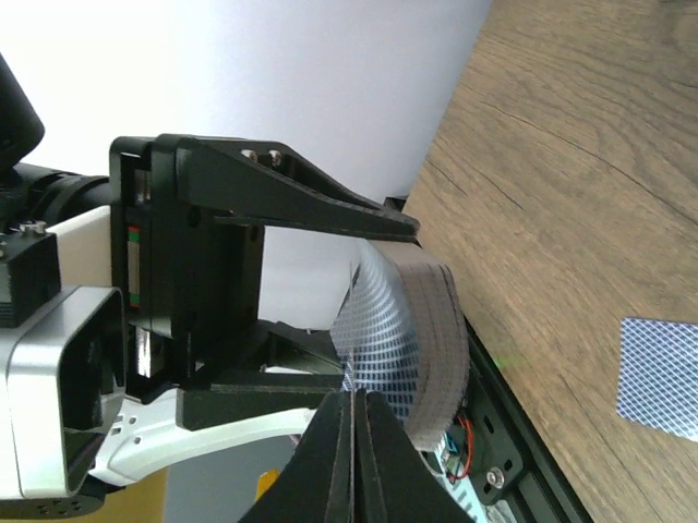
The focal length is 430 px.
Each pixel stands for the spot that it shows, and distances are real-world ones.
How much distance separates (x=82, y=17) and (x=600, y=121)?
1.587 ft

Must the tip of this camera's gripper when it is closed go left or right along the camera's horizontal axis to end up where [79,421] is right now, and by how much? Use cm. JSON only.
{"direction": "left", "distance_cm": 6.7}

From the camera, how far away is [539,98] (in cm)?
36.2

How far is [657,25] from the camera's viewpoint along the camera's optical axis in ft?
0.894

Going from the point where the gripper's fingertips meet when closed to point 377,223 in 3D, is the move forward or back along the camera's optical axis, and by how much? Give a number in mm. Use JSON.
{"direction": "forward", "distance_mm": 45}

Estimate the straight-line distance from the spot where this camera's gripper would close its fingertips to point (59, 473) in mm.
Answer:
70

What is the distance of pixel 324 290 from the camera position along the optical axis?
72.8 centimetres

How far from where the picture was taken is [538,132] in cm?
35.9

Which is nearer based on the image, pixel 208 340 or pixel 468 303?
pixel 208 340

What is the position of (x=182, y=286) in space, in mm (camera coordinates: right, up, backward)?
(-57, -9, -149)

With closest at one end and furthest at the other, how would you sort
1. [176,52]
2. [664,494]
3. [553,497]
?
[664,494] → [553,497] → [176,52]

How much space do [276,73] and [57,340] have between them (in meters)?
0.464

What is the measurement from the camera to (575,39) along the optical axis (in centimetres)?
33.3

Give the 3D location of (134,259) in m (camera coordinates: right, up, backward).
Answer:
(-0.073, 0.001, -0.145)

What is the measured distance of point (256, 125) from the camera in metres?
0.524

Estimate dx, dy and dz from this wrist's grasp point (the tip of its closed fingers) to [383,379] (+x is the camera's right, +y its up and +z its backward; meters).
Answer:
(0.010, -0.002, -0.036)

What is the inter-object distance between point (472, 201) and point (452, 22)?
23.2 centimetres

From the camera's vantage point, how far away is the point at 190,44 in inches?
17.91

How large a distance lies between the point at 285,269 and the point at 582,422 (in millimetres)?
481

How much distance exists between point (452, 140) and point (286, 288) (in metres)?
0.365

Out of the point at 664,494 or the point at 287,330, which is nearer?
the point at 287,330

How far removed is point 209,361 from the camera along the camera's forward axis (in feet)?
0.561

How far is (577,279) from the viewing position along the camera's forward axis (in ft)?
1.007

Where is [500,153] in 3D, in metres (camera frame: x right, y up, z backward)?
(0.145, 0.103, -0.402)

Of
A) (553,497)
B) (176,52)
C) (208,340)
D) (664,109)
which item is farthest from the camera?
(176,52)

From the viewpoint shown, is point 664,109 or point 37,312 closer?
point 37,312

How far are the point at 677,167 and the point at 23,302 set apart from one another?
319 millimetres
